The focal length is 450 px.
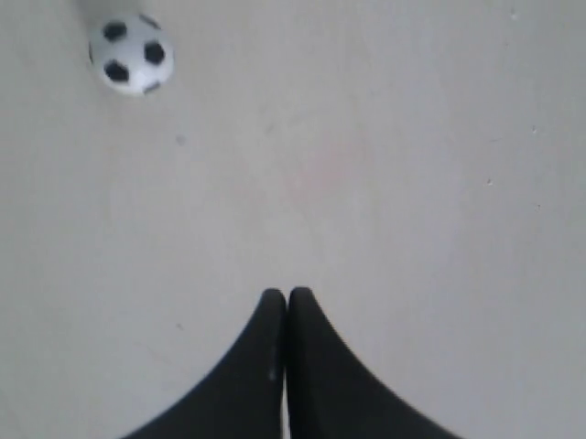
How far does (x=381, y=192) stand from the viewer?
0.985ft

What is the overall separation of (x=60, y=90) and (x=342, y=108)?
15.4 centimetres

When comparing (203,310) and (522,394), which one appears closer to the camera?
(203,310)

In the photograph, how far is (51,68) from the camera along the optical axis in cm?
20.7

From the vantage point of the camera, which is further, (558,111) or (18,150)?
(558,111)

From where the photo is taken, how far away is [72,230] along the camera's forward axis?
0.712 ft

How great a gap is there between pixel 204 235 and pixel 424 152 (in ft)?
0.535

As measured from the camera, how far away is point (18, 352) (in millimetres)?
213

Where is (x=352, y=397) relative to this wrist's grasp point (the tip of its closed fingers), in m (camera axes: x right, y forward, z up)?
(0.010, -0.050, 0.002)

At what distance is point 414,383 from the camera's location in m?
0.339

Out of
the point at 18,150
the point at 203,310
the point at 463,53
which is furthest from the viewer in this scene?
the point at 463,53

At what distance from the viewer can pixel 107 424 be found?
23.6 centimetres

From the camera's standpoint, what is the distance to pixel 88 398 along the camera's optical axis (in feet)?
0.754

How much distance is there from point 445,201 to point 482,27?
0.416 feet

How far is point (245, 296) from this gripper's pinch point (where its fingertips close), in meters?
0.148

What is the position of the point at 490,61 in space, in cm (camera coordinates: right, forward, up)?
(14.5, 33.2, 10.2)

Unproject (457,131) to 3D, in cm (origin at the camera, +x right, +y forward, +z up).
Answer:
(11.9, 32.5, 5.0)

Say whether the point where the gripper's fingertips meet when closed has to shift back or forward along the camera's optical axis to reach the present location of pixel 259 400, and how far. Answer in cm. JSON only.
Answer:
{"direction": "back", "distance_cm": 5.2}

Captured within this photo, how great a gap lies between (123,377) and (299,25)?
0.215 m

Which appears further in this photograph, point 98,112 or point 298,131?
point 298,131

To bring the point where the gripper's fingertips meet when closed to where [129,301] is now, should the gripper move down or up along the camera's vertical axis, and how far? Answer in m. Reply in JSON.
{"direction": "down", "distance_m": 0.020}

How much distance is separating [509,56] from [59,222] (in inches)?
12.68

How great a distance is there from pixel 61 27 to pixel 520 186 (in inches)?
13.15

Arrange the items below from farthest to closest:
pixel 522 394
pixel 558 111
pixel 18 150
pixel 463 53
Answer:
pixel 522 394 → pixel 558 111 → pixel 463 53 → pixel 18 150

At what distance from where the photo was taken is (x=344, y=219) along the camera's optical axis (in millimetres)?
289

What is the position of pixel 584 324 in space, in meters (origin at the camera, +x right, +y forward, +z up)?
(0.281, 0.436, -0.118)

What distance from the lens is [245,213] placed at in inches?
10.12
